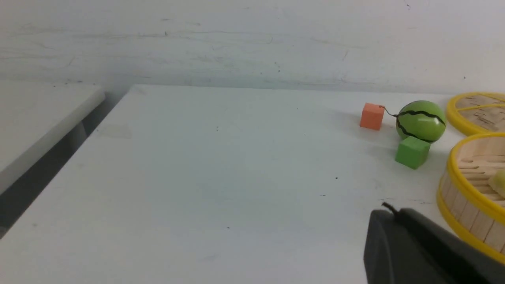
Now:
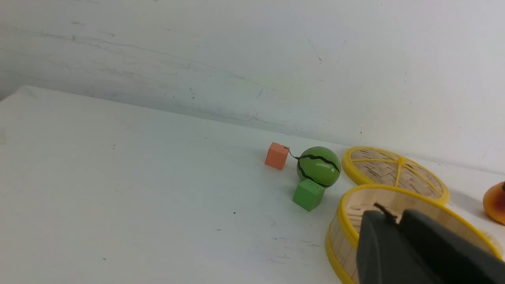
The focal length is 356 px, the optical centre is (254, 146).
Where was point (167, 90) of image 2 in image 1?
[253, 67]
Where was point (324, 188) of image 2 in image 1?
[429, 144]
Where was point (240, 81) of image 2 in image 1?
[324, 46]
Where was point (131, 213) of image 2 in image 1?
[243, 187]
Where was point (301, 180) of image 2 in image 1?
[402, 138]
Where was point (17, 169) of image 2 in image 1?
[144, 158]
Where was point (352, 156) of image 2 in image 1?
[458, 105]
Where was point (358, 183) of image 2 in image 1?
[467, 133]
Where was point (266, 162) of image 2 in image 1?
[361, 124]
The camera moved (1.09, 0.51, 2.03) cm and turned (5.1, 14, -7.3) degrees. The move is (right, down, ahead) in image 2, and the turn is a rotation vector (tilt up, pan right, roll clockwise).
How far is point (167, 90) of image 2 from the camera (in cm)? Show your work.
Match in image 1: (253, 67)
Lens distortion: small
With the camera's turn undone = (253, 67) rotated by (-5.1, -14, 7.3) degrees = (173, 93)
Parallax in x = 173 − 167 = 6 px, too small to triangulate
Depth ≈ 78.7 cm
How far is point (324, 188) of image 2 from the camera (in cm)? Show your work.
Match in image 1: (429, 144)
Lens distortion: small
With the camera's turn undone = (429, 144) rotated by (-5.1, -14, 7.3) degrees = (329, 190)
Parallax in x = 329 − 324 = 5 px, too small to triangulate
Depth ≈ 58.3 cm
